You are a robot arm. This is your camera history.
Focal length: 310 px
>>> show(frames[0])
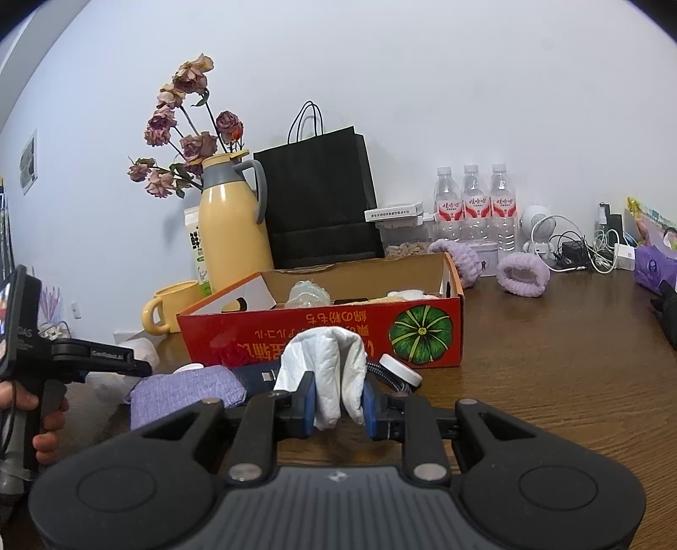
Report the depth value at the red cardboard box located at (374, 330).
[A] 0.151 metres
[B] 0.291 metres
[B] 0.291 metres
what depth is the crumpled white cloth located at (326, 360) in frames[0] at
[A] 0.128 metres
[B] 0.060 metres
[A] 0.128 metres
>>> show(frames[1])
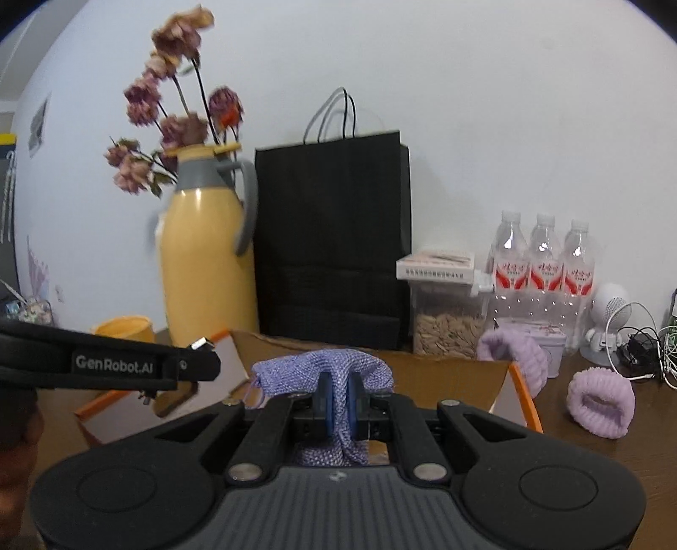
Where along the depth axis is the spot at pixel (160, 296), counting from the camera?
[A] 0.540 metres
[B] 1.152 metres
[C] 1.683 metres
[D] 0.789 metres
[D] 0.789 metres
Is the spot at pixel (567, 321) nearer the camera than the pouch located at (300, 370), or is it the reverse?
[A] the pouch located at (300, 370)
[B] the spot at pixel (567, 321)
[A] the pouch located at (300, 370)
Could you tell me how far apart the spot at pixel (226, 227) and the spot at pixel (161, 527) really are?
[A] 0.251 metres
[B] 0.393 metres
[B] 0.393 metres
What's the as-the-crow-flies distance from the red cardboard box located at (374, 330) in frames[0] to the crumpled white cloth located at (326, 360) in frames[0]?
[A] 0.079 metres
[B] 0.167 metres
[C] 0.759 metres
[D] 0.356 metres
[B] 0.167 metres
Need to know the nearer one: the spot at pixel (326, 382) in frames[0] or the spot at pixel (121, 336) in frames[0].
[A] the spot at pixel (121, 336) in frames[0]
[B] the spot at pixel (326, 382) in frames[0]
[B] the spot at pixel (326, 382) in frames[0]
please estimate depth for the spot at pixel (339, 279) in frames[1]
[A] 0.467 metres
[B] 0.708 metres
[A] 0.467 metres
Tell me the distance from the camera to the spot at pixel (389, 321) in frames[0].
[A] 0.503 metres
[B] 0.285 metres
[B] 0.285 metres
